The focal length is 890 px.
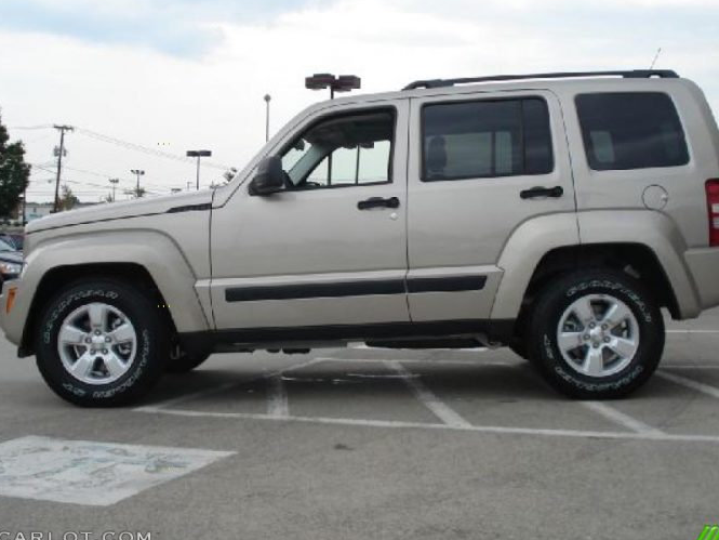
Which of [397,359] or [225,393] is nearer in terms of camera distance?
[225,393]

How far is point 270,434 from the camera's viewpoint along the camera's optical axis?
5.14 m

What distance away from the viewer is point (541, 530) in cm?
338

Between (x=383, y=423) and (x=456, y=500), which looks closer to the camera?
(x=456, y=500)

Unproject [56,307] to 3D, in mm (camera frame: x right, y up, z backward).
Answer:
(-2036, -254, -6006)

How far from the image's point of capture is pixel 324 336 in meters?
5.88

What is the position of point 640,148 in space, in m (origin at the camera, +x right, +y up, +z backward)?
(1.87, 0.81, -5.86)

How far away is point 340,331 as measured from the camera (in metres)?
5.87

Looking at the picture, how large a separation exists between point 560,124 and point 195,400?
318cm

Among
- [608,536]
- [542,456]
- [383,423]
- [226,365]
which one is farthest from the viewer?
[226,365]

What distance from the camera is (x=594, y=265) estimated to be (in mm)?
5936

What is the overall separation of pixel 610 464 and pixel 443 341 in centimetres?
194

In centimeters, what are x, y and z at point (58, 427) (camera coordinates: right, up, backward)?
(-182, -96, -544)

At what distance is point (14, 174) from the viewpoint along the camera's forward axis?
51763 mm

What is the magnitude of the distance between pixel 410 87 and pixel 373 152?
535 mm

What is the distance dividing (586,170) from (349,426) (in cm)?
228

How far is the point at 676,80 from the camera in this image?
19.6ft

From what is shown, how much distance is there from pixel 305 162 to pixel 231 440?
201cm

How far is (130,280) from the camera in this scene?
6167mm

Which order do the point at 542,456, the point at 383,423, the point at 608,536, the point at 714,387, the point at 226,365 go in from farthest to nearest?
1. the point at 226,365
2. the point at 714,387
3. the point at 383,423
4. the point at 542,456
5. the point at 608,536

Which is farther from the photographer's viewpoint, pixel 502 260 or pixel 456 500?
pixel 502 260

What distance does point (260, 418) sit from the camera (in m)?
5.65

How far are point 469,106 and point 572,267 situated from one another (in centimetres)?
129
